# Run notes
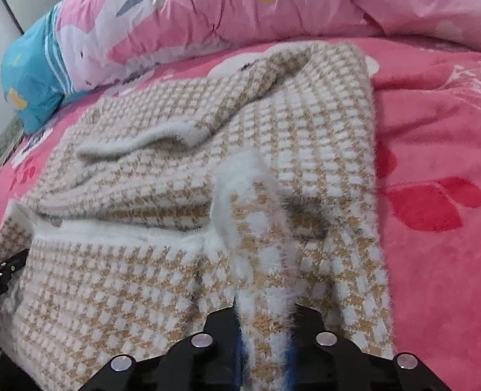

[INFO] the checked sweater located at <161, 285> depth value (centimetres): 15
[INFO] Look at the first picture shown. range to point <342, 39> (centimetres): 36
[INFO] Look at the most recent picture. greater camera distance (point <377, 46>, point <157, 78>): point <157, 78>
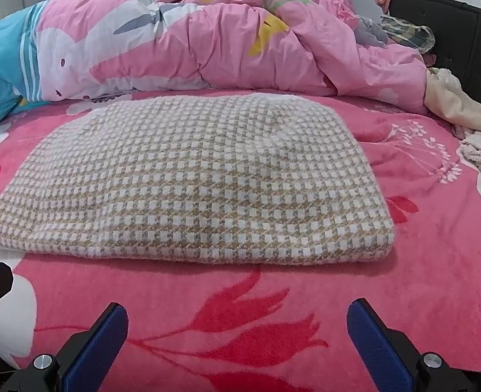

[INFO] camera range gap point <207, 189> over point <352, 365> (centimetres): 8
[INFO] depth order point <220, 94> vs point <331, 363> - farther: point <220, 94>
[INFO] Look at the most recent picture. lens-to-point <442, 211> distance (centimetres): 29
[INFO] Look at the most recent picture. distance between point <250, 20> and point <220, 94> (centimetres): 18
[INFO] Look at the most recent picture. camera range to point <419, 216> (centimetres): 28
